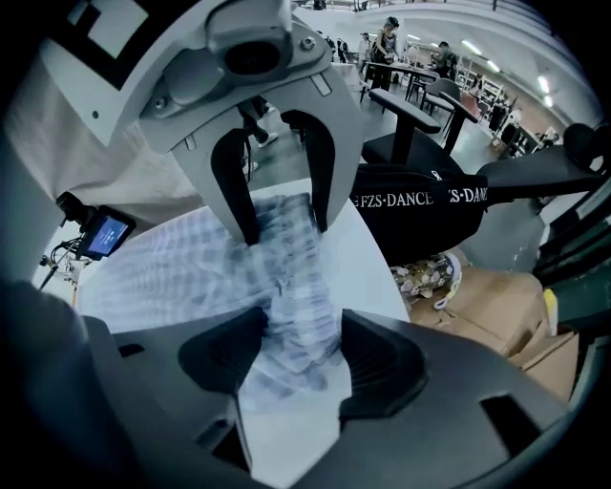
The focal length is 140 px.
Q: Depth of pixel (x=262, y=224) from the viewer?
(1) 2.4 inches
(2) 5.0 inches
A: 2
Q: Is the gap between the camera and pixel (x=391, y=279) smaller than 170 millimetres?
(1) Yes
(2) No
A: 1
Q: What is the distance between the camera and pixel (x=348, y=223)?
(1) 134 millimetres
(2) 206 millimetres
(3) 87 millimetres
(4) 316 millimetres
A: 1
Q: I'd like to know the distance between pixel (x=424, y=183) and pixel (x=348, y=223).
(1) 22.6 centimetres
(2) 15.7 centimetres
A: 1
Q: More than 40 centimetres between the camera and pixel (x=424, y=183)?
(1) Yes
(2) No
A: 2
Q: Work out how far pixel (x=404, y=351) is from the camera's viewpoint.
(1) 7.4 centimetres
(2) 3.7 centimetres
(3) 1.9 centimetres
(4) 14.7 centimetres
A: 2
